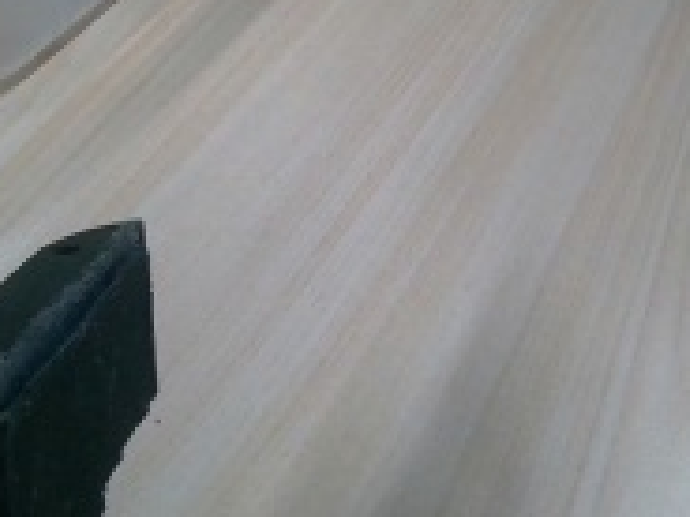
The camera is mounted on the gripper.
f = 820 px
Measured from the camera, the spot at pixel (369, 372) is 16 centimeters away.
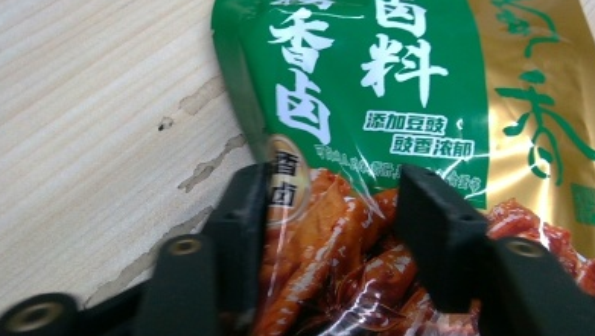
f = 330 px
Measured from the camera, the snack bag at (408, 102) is 10 centimeters away.
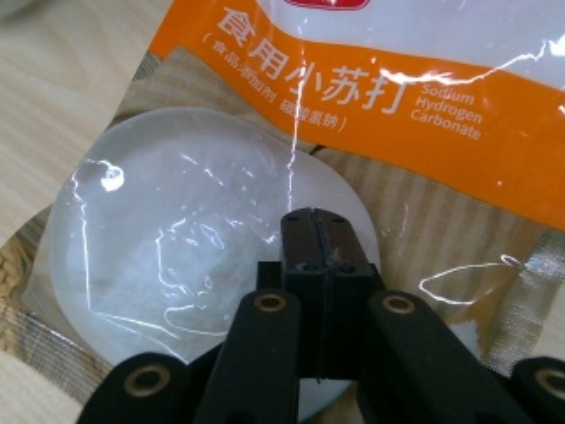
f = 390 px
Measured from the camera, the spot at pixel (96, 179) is 11 centimeters away.
